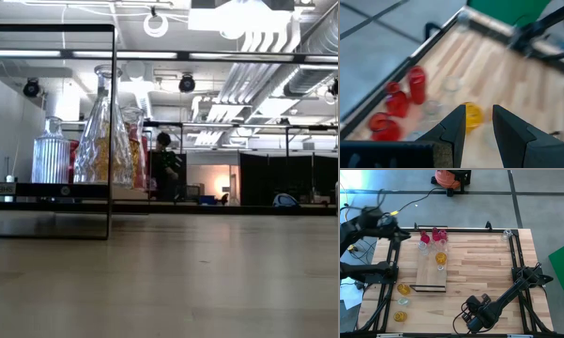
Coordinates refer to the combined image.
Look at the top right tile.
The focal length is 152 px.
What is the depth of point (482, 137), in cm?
44.2
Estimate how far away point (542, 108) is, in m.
0.61
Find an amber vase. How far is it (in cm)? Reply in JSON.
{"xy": [473, 114], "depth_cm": 37.3}
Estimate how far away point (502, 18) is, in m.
1.48
